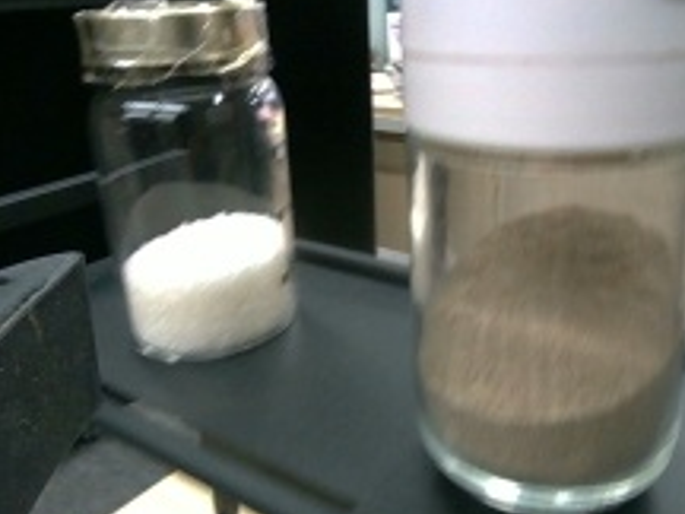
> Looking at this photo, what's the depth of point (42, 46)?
119.9 centimetres
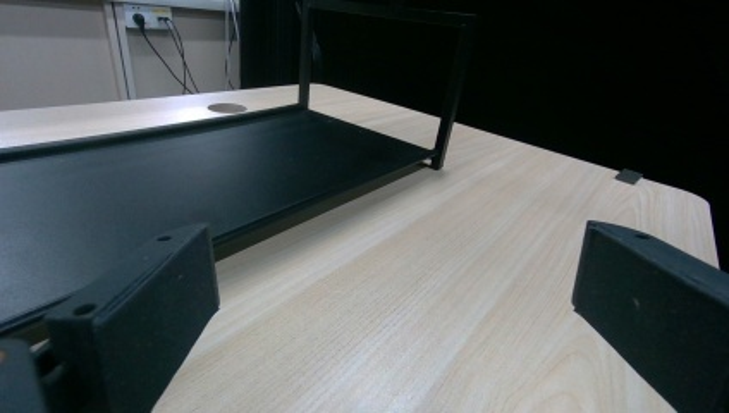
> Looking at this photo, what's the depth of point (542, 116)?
63.3 centimetres
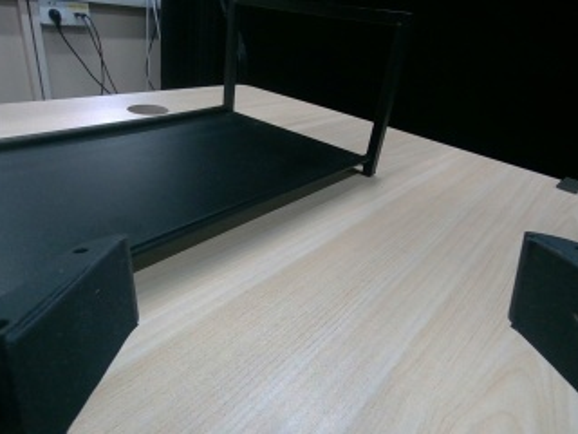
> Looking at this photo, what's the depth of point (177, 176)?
26.9 centimetres
